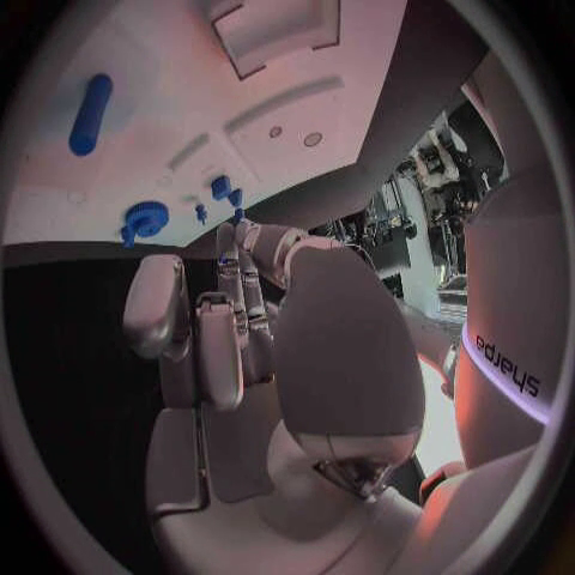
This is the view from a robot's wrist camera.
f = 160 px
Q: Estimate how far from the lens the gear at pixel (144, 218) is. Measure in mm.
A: 155 millimeters
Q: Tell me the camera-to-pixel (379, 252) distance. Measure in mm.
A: 1379 millimeters
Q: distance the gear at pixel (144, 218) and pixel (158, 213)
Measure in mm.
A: 21 millimeters
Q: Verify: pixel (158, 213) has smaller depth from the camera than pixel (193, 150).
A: nope
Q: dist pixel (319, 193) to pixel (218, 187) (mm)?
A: 250 millimeters
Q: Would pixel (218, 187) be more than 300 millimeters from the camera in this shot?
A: nope
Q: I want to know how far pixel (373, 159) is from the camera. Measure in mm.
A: 247 millimeters
